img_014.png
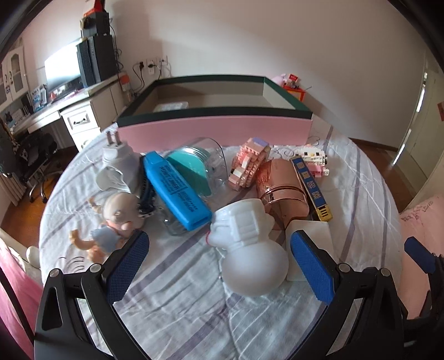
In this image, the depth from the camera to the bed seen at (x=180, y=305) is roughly 97 millimeters.
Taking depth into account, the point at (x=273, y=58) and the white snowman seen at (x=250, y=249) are 1426 millimeters apart.
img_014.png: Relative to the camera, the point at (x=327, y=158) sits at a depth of 214 millimeters.
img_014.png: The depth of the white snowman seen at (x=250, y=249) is 97 millimeters.
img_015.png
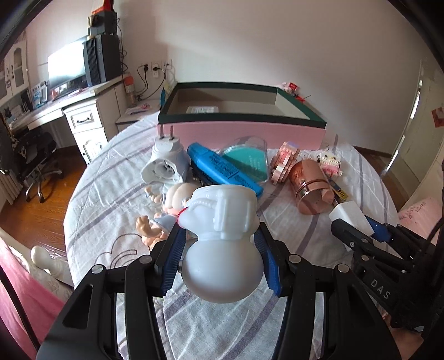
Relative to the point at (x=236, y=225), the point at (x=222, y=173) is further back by 78 millimeters.
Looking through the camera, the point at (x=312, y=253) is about 137 millimeters away.
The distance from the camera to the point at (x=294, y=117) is 230 millimeters.
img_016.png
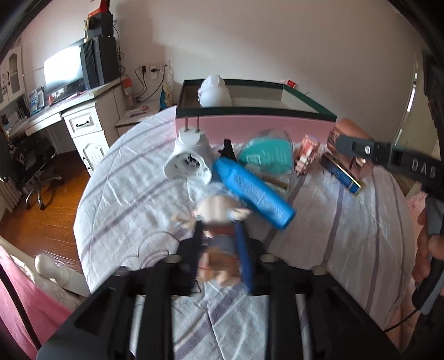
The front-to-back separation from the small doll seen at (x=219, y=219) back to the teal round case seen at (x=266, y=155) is 67 millimeters.
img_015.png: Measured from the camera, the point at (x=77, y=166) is 1256 millimeters away.
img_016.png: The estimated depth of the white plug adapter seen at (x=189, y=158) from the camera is 183 millimeters.
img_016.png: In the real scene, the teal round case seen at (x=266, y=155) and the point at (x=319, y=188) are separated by 81 millimeters, point to point.
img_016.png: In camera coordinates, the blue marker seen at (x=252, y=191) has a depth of 146 millimeters.
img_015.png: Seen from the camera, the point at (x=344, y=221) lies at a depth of 133 millimeters.
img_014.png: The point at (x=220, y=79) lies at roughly 355 millimeters from the camera.
